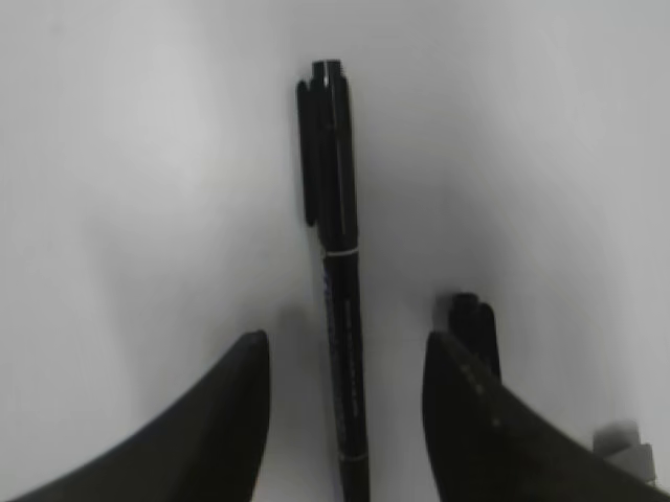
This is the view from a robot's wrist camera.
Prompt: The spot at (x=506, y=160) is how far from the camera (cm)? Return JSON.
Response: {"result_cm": 14.4}

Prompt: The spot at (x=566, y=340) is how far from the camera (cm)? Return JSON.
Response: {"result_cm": 15.8}

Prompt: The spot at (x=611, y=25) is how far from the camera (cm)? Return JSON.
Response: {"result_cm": 13.8}

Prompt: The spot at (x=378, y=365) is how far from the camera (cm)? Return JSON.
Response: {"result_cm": 15.5}

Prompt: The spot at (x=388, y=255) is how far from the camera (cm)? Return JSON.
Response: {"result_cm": 14.7}

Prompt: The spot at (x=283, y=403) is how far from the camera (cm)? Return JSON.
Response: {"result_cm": 15.5}

